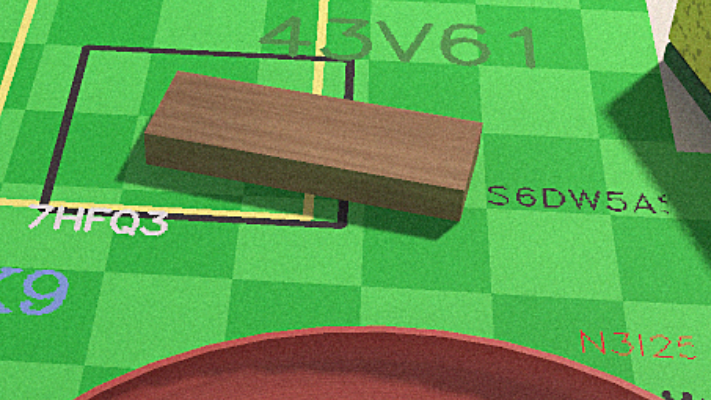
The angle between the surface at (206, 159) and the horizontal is 90°.
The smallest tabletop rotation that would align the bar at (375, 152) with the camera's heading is 80°.
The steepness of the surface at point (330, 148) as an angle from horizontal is 0°.
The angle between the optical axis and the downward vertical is 50°.
